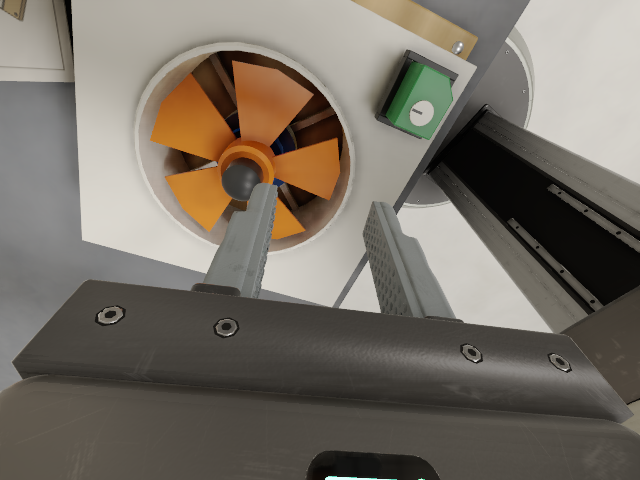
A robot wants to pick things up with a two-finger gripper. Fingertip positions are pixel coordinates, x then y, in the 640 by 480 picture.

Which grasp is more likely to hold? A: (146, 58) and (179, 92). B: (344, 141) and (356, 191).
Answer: A

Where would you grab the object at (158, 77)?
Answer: [[122, 98], [165, 121]]

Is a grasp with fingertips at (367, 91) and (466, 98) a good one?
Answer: Yes

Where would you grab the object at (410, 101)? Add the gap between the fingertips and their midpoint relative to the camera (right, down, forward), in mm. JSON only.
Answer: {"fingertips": [[376, 157], [455, 18]], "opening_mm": 88, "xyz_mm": [59, -92, 196]}

